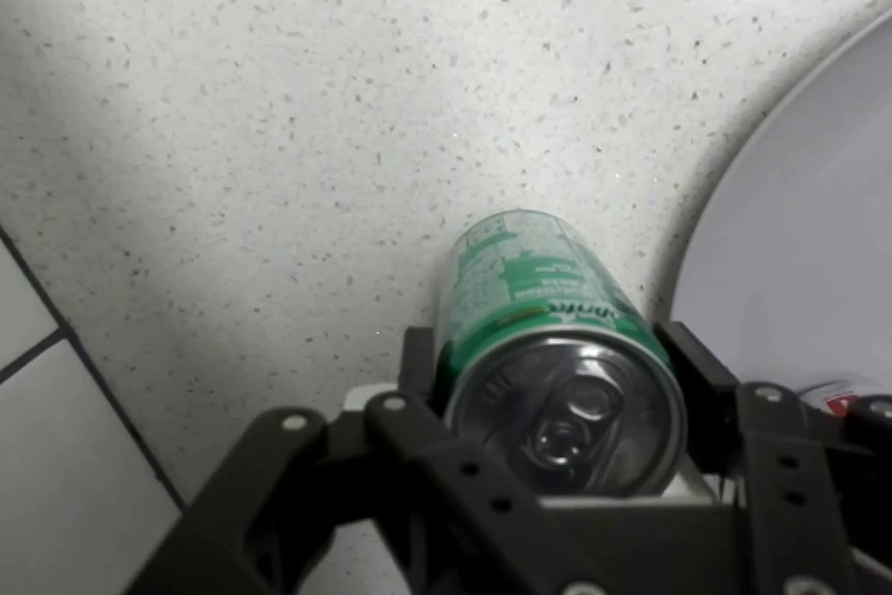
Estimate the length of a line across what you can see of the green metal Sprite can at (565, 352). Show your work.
Physical size ≈ 5.1 cm
Endpoints: (440, 350), (665, 355)
Apparent size = √((665 − 440)² + (355 − 350)²) = 225 px
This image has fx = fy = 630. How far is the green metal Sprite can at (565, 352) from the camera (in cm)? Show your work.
Depth = focal length × physical size ÷ apparent size = 630 × 5.1 ÷ 225 = 14.3 cm
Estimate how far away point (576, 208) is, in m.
0.243
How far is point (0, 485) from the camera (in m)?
0.228
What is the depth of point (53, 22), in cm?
23.1
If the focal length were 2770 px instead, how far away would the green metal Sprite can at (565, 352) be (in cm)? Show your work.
Depth = focal length × physical size ÷ apparent size = 2770 × 5.1 ÷ 225 = 62.8 cm
